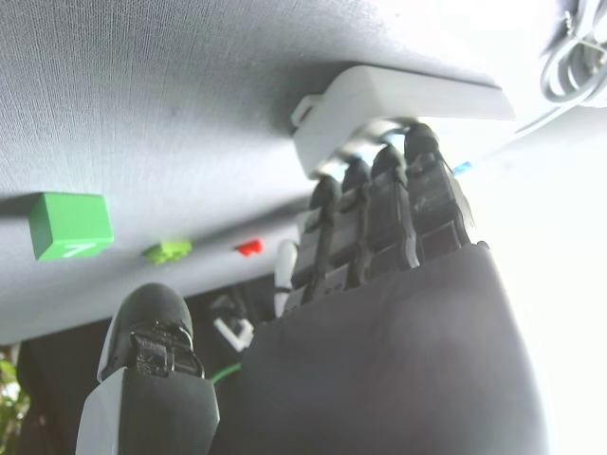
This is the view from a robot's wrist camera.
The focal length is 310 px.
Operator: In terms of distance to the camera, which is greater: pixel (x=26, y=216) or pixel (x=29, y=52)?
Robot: Pixel (x=26, y=216).
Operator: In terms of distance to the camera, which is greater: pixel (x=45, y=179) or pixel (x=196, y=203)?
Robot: Pixel (x=196, y=203).
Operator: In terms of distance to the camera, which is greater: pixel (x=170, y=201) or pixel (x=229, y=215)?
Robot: Pixel (x=229, y=215).
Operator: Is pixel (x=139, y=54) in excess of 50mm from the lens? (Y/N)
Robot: Y.
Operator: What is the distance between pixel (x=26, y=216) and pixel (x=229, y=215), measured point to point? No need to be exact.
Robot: Around 159mm.
